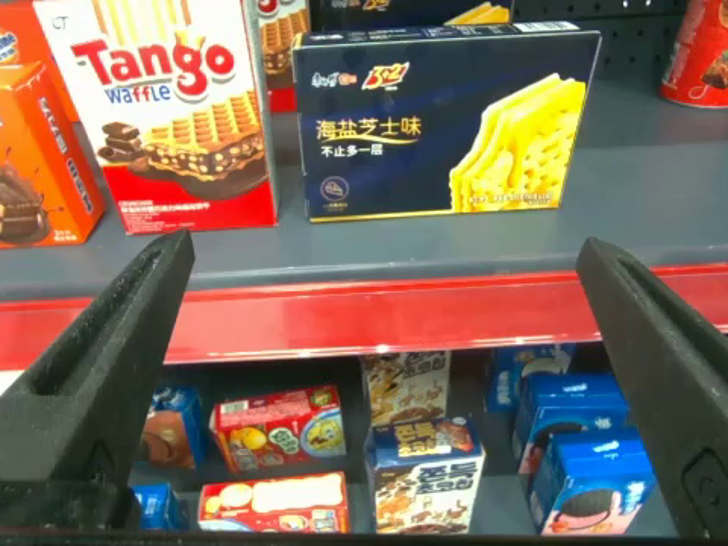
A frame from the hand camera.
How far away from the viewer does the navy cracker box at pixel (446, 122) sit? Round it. approx. 27 cm
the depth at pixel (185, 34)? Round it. approx. 23 cm
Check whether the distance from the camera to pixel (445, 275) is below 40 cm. yep
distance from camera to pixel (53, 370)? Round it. approx. 8 cm
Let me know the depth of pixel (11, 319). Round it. approx. 27 cm
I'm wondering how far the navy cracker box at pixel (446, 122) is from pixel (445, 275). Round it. approx. 8 cm
